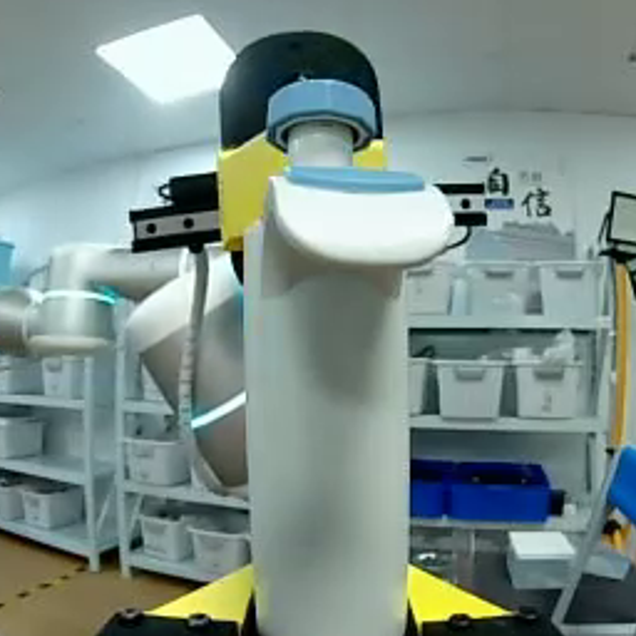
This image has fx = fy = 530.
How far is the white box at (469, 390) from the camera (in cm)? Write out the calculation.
Actual size ≈ 25.1 cm
Endpoints: (438, 390), (500, 390)
Size in the image = 500 − 438 = 62 px
Distance from the camera = focal length × actual size / size in the image = 530 × 25.1 / 62 = 214.6 cm
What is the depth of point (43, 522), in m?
2.829
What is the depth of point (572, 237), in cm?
248.2
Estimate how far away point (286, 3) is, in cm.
177.5
